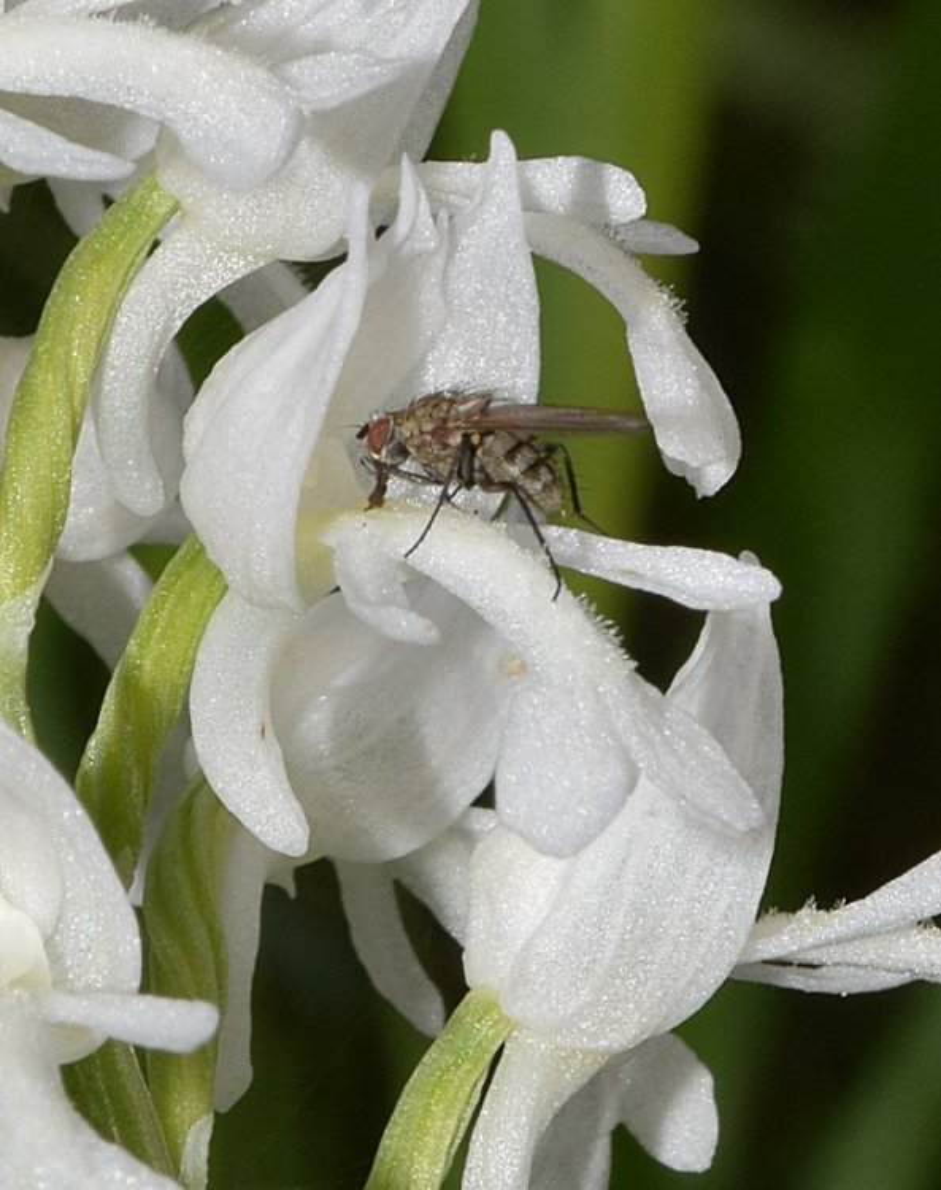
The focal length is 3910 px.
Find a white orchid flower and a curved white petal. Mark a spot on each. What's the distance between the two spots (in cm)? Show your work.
White orchid flower: at (259, 551), depth ≈ 8.3 cm
Curved white petal: at (640, 879), depth ≈ 8.7 cm
Gap across the image ≈ 1.1 cm
Depth gap = 8.7 − 8.3 = 0.4 cm
Total distance = √(gap across the image² + depth gap²) = √(1.1² + 0.4²) = 1.2 cm
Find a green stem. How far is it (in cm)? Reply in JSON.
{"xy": [146, 702], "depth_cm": 8.8}
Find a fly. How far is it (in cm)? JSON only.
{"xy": [484, 451], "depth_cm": 8.7}
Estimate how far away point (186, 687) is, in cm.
8.8
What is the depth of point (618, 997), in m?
0.088
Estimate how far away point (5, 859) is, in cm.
8.1
